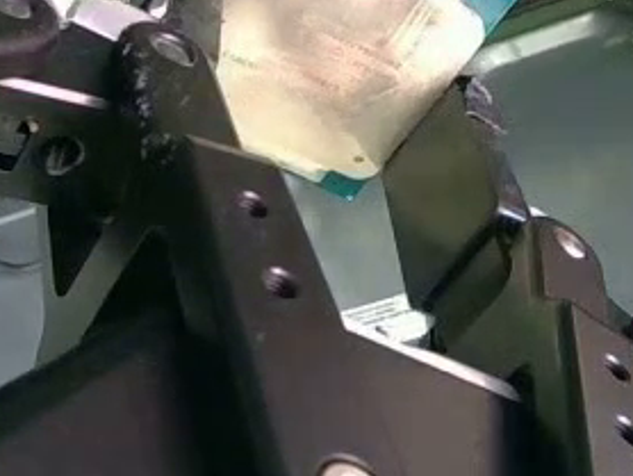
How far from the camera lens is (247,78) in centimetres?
14.8

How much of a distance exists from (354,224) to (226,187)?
19.8cm

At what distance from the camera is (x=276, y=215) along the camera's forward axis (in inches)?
3.46

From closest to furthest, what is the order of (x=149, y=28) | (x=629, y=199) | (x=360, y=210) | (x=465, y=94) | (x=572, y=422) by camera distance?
(x=572, y=422) < (x=149, y=28) < (x=465, y=94) < (x=629, y=199) < (x=360, y=210)

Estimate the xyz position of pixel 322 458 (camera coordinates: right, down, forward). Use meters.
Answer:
(0.000, 0.015, 0.066)

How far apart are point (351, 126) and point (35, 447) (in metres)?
0.102

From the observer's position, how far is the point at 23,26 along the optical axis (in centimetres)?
9.7

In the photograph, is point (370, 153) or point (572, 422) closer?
point (572, 422)

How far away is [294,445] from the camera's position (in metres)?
0.066

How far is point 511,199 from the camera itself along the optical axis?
0.131 meters

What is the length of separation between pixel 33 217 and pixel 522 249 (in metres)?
0.271

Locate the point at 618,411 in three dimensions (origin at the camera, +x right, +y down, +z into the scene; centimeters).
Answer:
(2.9, 1.6, 9.2)

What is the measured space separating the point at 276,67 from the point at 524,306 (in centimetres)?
6.0

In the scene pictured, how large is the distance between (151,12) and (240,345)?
7.3cm

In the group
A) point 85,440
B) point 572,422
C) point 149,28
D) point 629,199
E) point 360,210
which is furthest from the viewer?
point 360,210

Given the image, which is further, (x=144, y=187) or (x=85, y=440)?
(x=144, y=187)

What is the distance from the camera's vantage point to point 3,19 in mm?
96

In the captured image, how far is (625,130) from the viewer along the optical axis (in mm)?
273

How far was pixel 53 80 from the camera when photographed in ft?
0.336

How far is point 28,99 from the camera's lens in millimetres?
99

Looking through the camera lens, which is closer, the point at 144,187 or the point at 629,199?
the point at 144,187

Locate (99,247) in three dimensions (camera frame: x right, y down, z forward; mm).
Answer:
(-24, 1, 101)

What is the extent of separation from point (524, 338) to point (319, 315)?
0.036 meters
